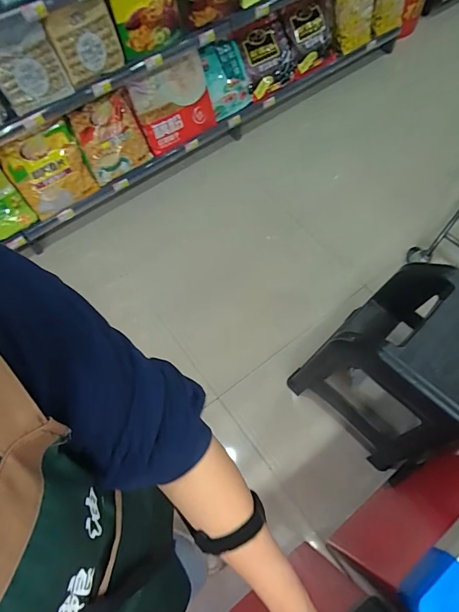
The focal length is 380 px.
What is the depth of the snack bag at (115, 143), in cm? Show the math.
Opposite edges: (95, 101), (128, 172)
Physical span ≈ 31.2 cm
Span in the image = √((128 - 95)² + (172 - 101)²) = 78 px
Depth = focal length × physical span / span in the image = 380 × 31.2 / 78 = 152.0 cm
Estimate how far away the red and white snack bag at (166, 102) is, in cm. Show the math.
Opposite edges: (161, 70), (191, 140)
Physical span ≈ 32.1 cm
Span in the image = √((191 - 161)² + (140 - 70)²) = 76 px
Depth = focal length × physical span / span in the image = 380 × 32.1 / 76 = 160.5 cm
